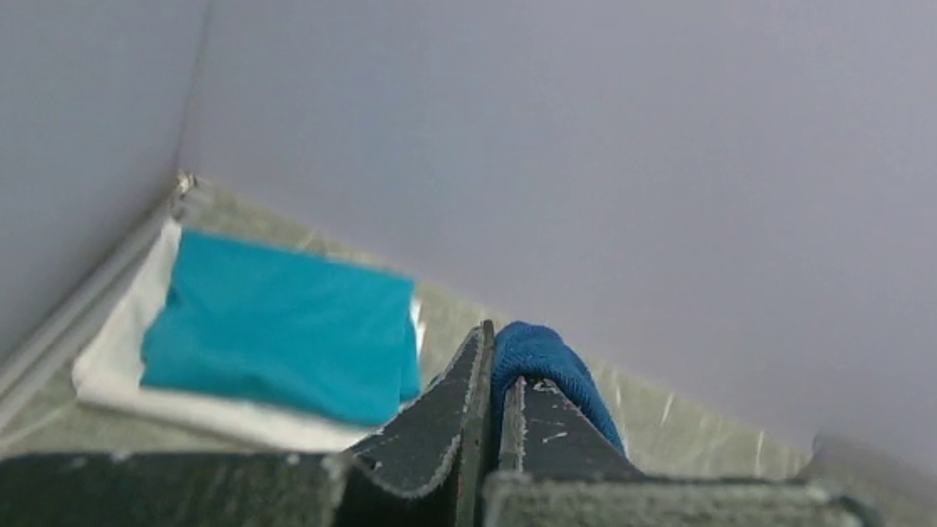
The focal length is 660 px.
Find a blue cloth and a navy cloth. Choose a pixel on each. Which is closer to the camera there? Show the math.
Blue cloth: pixel (262, 323), depth ~ 60.4 cm
Navy cloth: pixel (531, 351), depth ~ 12.9 cm
Comparison: 12.9 < 60.4
Answer: navy cloth
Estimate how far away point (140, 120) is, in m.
0.620
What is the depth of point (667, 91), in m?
0.652
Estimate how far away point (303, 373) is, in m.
0.590
